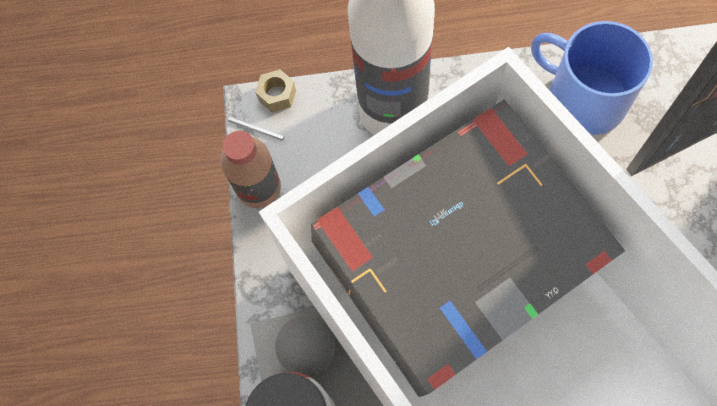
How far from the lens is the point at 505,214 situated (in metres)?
0.64

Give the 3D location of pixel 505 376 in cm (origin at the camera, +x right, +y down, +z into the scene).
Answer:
(14.1, 16.7, 71.2)

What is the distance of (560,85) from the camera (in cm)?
76.7

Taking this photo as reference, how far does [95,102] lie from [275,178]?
0.95 m

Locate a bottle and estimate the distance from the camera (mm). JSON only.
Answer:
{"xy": [249, 169], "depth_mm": 715}

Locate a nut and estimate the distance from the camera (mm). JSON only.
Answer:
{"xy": [272, 82], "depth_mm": 833}

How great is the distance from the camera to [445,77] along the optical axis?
0.83m

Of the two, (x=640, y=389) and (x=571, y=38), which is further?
(x=571, y=38)

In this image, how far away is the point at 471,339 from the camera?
0.60 m

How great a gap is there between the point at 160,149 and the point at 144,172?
2.27 inches

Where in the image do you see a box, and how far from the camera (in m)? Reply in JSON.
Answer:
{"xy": [462, 246], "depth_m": 0.624}

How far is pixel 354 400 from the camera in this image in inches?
28.01

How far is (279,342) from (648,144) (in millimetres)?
364

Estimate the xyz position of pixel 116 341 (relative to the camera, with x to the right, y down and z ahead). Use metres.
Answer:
(-0.452, 0.258, 1.385)

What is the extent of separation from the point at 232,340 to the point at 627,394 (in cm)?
83.6

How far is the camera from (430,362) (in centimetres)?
59.5

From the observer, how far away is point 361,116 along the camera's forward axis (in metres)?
0.81

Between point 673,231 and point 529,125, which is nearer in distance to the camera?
point 673,231

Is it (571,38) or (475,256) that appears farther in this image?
(571,38)

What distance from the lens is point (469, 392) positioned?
0.71 meters

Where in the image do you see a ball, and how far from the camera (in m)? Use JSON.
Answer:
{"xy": [304, 345], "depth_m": 0.676}
